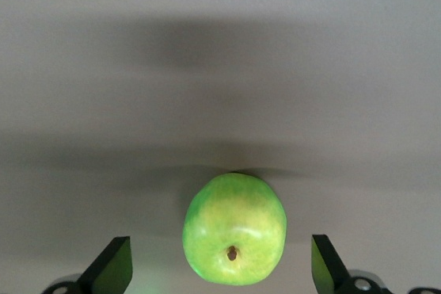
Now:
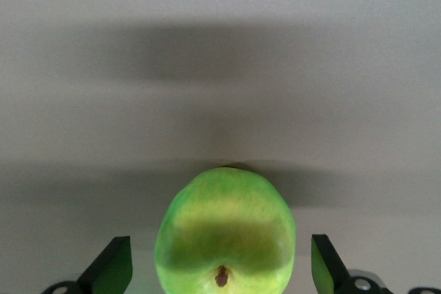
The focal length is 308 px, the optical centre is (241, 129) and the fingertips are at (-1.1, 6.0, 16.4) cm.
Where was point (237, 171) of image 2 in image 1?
[244, 176]
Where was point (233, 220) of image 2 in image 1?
[242, 213]
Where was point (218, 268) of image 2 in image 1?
[229, 247]
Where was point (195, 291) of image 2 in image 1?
[213, 263]
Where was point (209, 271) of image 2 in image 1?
[223, 249]
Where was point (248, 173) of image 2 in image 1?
[252, 178]
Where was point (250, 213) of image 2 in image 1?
[254, 208]
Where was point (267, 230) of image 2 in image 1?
[266, 220]
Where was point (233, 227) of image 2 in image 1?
[242, 218]
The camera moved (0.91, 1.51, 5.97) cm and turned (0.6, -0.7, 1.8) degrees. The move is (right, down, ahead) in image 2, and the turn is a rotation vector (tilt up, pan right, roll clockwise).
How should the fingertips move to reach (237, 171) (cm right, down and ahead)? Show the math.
Match in image 1: (244, 176)
Lens distortion: small
Corrected for the turn = (244, 176) rotated by (-0.6, 0.7, -1.8) degrees = (249, 179)
Shift in x = 249 - 237 = 12 px
Pixels from centre = 249 - 241 = 8 px
Depth = (focal length · move right - pixels from centre · move ahead) / shift = (308 · 0.91 - 8 · 5.97) / 12 = (280.28 - 47.76) / 12 = 232.52 / 12 = 19.4 cm
Right of the camera = (x - centre x) · depth / focal length = (237 - 241) · 19.4 / 308 = -0.3 cm
Down from the camera = (y - centre y) · depth / focal length = (171 - 129) · 19.4 / 308 = 2.6 cm
Offset = (right, down, depth) - fingertips = (-0.3, 2.6, 19.4) - (-1.1, 6.0, 16.4) = (0.8, -3.4, 3.0) cm
Would closing now pinch that exact spot? no
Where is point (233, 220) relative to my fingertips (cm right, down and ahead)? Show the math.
Match in image 1: (242, 213)
Lens distortion: small
Corrected for the turn = (242, 213) rotated by (-0.6, 0.7, -1.8) degrees = (248, 216)
Shift in x = 248 - 233 = 15 px
Pixels from centre = 248 - 241 = 7 px
Depth = (focal length · move right - pixels from centre · move ahead) / shift = (308 · 0.91 - 7 · 5.97) / 15 = (280.28 - 41.79) / 15 = 238.49 / 15 = 15.9 cm
Right of the camera = (x - centre x) · depth / focal length = (233 - 241) · 15.9 / 308 = -0.4 cm
Down from the camera = (y - centre y) · depth / focal length = (220 - 129) · 15.9 / 308 = 4.7 cm
Offset = (right, down, depth) - fingertips = (-0.4, 4.7, 15.9) - (-1.1, 6.0, 16.4) = (0.7, -1.3, -0.5) cm
Would closing now pinch that exact spot? maybe
